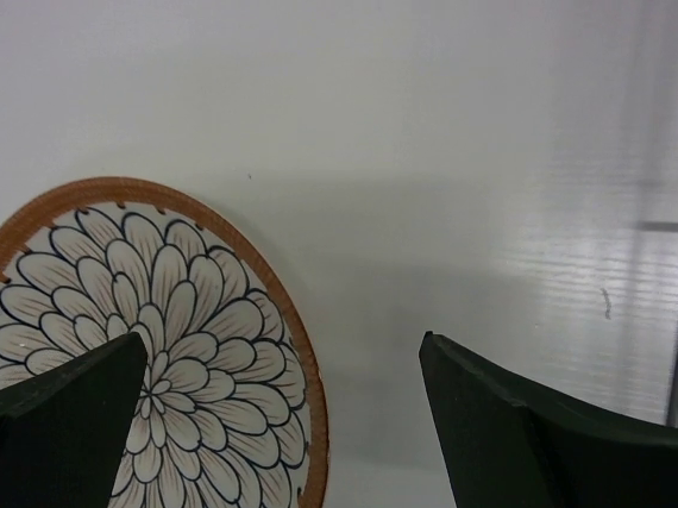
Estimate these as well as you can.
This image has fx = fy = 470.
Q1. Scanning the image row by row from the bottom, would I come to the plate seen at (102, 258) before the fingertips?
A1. No.

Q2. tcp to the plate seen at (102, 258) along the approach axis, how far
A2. Ignoring sideways offset, the plate is ahead of the fingertips along the tool axis by 7.6 centimeters.

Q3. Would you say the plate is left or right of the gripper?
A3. To grasp the plate, the jaws have to slide left.

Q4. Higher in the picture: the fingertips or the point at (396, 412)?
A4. In the picture, the fingertips appear higher than the point at (396, 412).

